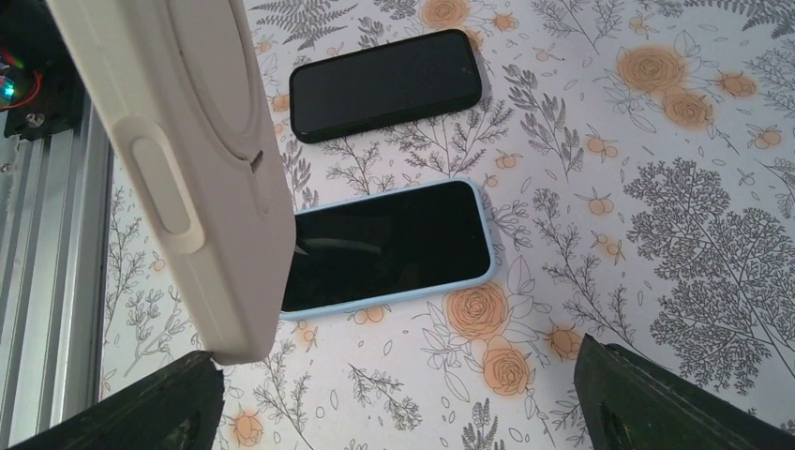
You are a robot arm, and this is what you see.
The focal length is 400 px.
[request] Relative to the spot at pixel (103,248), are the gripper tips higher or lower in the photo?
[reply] lower
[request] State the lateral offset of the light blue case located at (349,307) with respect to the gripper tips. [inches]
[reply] left by 1.5
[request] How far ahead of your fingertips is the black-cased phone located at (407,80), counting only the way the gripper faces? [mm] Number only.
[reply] 264
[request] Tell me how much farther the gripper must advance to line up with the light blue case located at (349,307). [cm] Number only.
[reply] 13.8
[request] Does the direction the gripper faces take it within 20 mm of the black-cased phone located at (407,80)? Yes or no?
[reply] no
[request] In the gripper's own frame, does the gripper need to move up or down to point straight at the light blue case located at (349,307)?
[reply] down
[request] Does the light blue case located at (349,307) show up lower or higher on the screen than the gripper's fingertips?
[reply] higher
